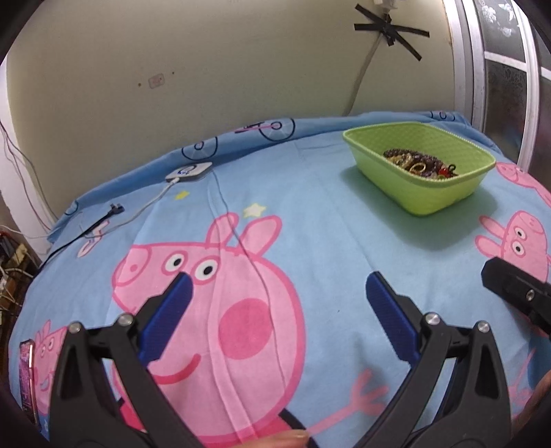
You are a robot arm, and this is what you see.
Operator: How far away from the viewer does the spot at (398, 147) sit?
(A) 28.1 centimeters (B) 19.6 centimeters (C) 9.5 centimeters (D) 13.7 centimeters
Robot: A
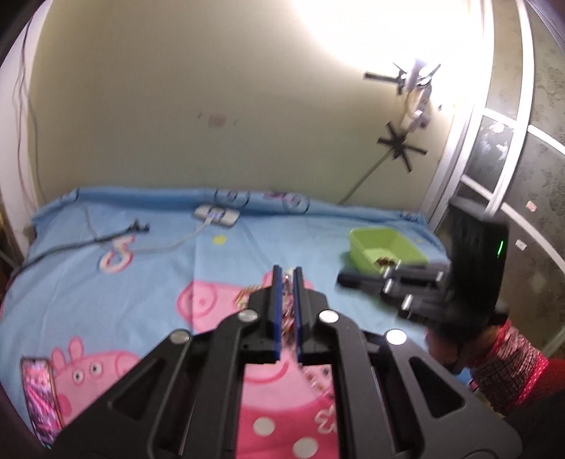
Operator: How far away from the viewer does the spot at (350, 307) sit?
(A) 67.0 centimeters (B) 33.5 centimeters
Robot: B
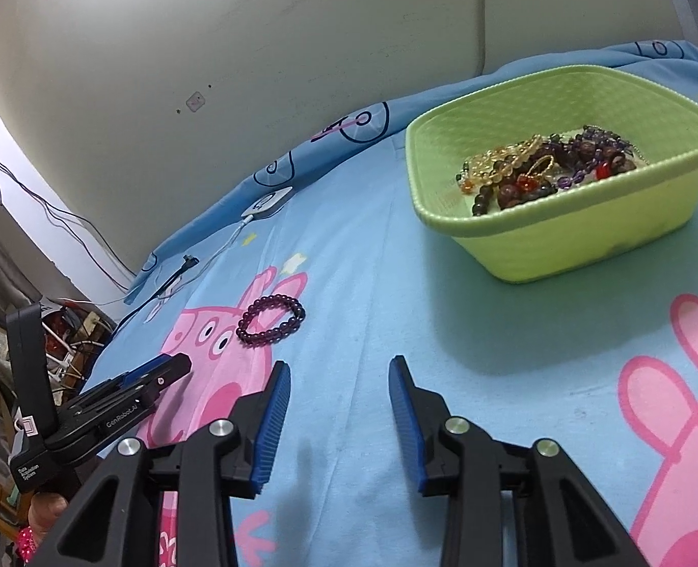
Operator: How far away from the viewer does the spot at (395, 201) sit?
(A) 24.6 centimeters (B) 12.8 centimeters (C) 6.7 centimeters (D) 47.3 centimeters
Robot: A
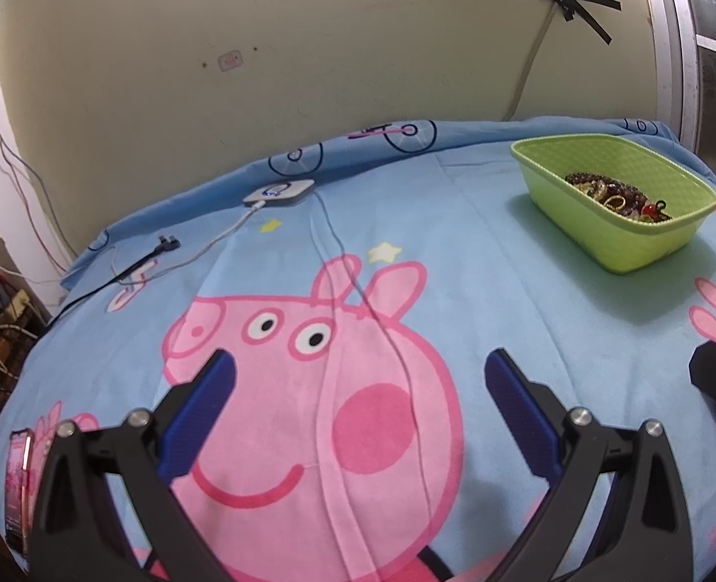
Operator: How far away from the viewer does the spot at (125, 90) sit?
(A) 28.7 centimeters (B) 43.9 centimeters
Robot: A
